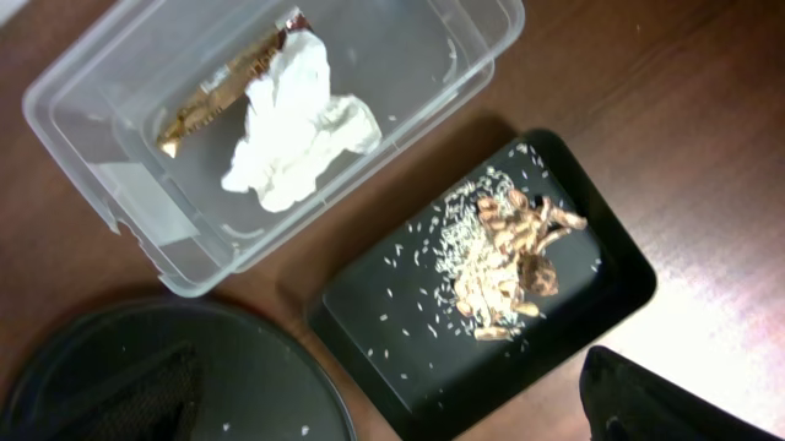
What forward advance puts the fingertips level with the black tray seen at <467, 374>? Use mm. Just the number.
221
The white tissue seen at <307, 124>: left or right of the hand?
left
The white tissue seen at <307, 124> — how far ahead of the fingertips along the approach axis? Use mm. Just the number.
264
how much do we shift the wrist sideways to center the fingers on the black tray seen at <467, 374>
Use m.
0.076 right
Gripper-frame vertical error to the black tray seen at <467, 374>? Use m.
0.230 down
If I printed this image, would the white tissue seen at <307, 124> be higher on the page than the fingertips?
yes
